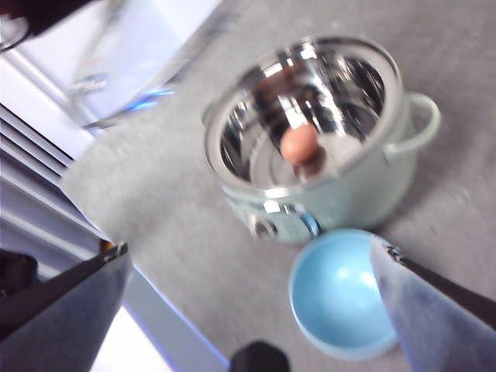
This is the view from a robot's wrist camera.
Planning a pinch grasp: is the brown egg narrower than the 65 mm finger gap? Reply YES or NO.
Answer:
YES
